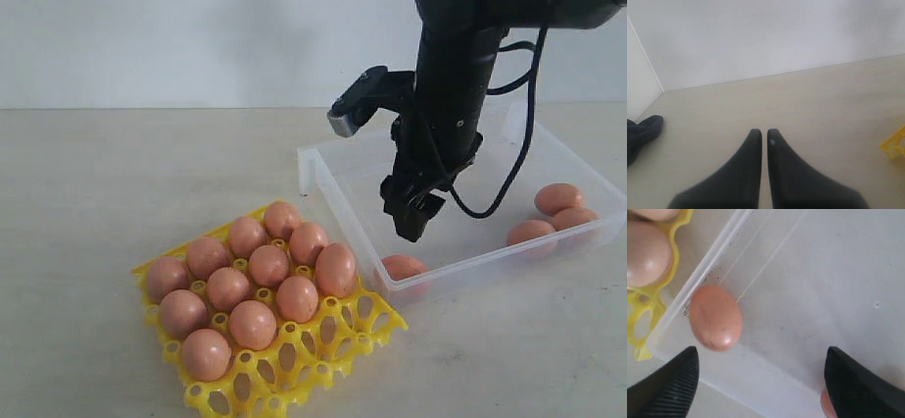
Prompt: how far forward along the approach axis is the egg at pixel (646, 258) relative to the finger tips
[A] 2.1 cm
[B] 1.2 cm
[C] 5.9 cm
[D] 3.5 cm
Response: [D]

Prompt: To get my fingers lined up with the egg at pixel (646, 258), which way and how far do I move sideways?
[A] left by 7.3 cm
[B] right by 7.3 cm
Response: [A]

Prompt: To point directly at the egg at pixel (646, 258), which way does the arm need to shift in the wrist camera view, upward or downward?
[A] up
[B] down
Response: [A]

